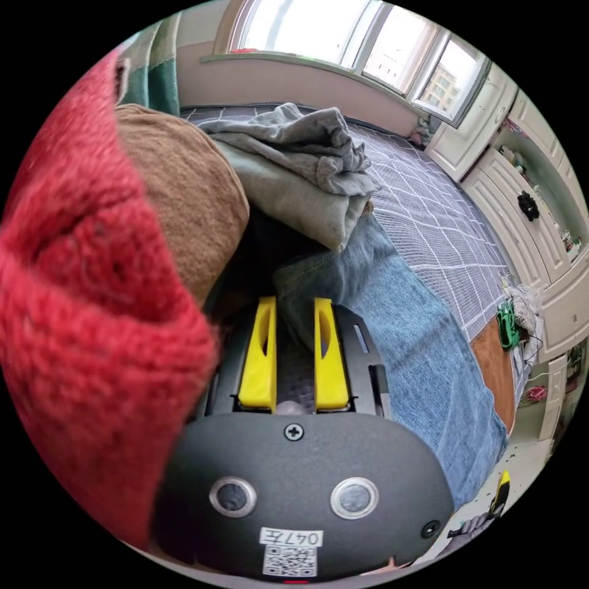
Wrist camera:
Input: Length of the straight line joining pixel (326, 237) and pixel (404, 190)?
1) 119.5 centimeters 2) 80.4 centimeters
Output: 1
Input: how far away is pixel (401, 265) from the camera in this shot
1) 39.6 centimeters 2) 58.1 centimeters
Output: 2
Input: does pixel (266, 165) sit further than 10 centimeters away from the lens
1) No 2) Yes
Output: 2
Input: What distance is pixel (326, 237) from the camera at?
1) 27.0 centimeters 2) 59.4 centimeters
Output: 1
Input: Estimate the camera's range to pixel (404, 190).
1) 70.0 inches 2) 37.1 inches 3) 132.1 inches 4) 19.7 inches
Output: 2
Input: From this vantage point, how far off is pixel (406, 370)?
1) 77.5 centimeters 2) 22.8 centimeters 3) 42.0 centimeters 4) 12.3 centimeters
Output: 3
